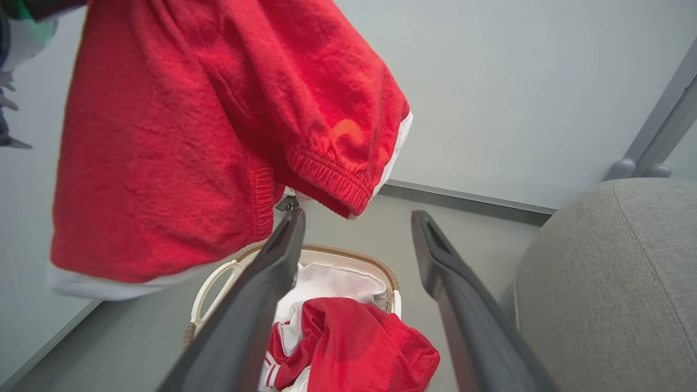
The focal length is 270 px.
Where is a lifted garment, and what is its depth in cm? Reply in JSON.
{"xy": [190, 135], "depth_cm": 13.2}
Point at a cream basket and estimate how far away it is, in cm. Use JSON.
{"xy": [376, 265], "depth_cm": 45.5}
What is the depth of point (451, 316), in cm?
7.1
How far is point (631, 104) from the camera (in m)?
0.47
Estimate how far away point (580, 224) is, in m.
0.32
